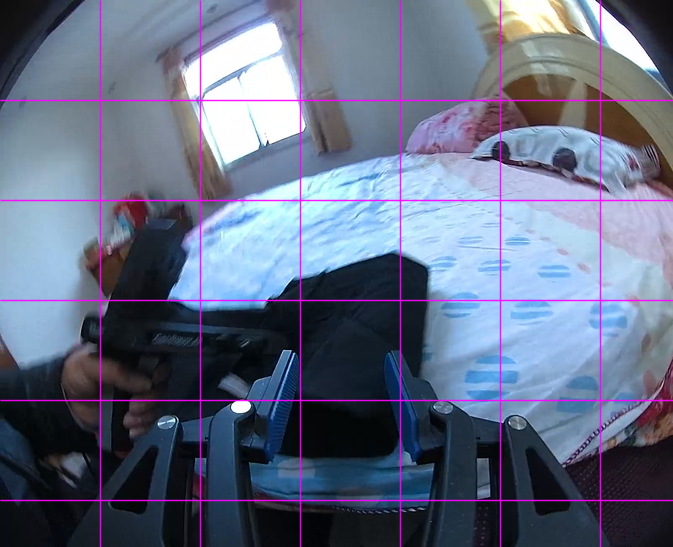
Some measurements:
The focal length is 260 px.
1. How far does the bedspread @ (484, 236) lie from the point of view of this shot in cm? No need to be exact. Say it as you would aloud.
twenty-six centimetres
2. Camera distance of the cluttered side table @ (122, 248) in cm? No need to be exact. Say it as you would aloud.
one hundred fifty-four centimetres
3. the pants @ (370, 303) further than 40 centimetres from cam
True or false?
false
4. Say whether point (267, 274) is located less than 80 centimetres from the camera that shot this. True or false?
true
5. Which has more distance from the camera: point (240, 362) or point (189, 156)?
point (189, 156)
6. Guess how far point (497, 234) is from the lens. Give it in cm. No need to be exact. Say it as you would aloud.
twenty-five centimetres
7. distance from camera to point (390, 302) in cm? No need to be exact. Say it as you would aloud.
eighteen centimetres
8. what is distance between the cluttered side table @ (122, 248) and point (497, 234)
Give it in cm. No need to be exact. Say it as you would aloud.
two hundred thirty-six centimetres
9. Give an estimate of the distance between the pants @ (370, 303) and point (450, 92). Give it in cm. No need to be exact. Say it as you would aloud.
two hundred twenty-six centimetres
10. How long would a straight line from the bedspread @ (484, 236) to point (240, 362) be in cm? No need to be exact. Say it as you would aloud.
twenty-eight centimetres
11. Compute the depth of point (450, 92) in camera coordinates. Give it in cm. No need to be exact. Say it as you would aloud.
one hundred fifty centimetres
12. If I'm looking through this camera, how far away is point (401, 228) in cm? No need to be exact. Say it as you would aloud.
forty centimetres
